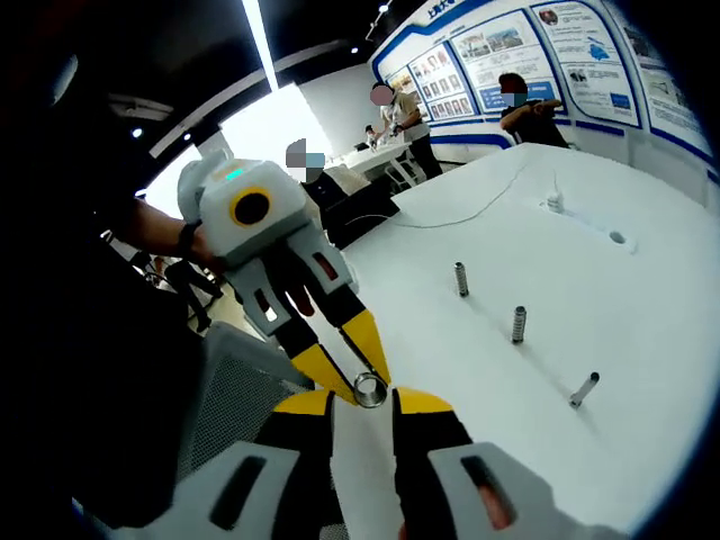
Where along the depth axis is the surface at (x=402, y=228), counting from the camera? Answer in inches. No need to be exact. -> 23
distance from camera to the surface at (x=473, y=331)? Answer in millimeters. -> 286
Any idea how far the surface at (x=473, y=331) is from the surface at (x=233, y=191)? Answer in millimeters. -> 303
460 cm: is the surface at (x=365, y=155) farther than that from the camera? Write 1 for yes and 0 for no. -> 0
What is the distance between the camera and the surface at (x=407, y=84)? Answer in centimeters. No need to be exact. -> 289
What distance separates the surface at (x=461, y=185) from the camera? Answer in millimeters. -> 670
